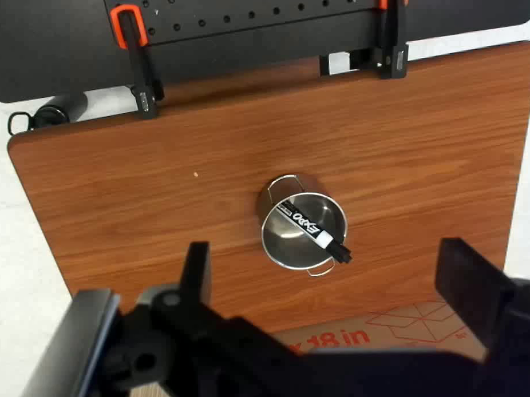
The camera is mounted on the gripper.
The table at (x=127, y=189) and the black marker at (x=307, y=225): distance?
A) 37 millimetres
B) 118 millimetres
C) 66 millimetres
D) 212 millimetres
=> D
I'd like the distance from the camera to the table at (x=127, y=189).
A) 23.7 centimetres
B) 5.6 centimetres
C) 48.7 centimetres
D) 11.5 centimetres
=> C
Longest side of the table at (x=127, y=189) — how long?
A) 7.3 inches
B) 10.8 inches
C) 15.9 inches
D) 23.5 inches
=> D
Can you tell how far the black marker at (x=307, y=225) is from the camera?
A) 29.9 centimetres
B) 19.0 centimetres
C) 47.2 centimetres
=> C
